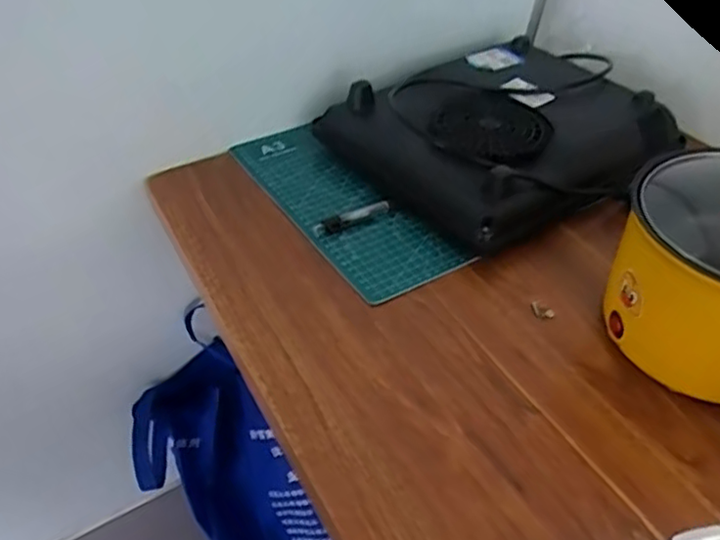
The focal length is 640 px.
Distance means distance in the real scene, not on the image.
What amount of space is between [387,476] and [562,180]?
0.34 metres

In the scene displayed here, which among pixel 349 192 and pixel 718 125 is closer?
pixel 349 192

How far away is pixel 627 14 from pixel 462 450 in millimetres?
639

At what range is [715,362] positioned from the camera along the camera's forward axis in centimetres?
45.6

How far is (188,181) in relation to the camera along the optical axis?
2.252ft

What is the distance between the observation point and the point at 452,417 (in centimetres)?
46.8

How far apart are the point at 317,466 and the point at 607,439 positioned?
0.21 metres

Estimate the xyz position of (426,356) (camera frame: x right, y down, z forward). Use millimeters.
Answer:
(53, 69, 507)

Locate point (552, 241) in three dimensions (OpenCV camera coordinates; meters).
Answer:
(0.186, -0.028, 0.617)

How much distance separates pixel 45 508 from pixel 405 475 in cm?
113.7

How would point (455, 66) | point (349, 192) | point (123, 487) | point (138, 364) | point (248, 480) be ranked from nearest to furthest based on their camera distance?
point (349, 192)
point (455, 66)
point (248, 480)
point (138, 364)
point (123, 487)

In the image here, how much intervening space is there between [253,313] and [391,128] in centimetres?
27.1

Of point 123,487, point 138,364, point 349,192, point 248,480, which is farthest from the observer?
point 123,487

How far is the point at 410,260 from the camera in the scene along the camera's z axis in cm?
59.5

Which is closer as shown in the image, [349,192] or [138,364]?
[349,192]

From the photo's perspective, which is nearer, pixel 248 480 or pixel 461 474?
pixel 461 474

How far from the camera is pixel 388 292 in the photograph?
1.849 feet

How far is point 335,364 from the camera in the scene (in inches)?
19.90

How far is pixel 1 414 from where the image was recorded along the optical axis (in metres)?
1.13

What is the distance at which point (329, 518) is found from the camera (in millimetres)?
415

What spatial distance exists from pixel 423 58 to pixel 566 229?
339 mm

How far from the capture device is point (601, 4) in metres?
0.83

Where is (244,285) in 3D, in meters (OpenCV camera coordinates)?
(-0.105, 0.014, 0.577)
